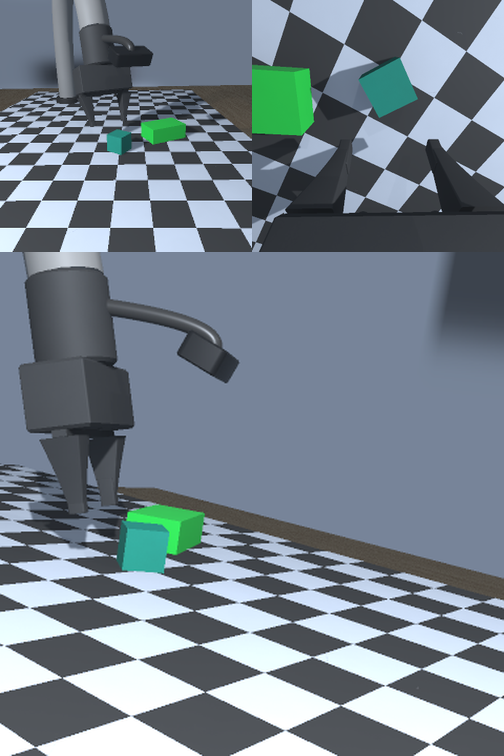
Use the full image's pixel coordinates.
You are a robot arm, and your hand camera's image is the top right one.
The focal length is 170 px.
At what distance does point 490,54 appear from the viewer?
159 millimetres

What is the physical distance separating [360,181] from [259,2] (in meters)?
0.20

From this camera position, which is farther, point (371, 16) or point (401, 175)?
point (401, 175)

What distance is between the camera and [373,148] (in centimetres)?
19.8

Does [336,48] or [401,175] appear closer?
[336,48]

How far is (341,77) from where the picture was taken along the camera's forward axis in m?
0.17

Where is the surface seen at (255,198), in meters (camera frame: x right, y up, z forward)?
(-0.157, -0.094, 0.225)

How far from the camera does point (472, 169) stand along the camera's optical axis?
0.21 meters

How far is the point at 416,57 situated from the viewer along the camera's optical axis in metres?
0.16

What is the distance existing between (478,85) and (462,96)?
0.063 ft

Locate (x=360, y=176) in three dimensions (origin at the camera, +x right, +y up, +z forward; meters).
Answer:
(-0.021, -0.063, 0.214)

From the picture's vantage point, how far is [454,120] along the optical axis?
0.19 meters

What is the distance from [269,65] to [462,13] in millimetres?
181

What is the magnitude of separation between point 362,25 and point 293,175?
18.5 cm

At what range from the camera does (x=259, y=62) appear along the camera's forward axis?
0.526ft

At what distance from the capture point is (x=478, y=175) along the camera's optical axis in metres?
0.21
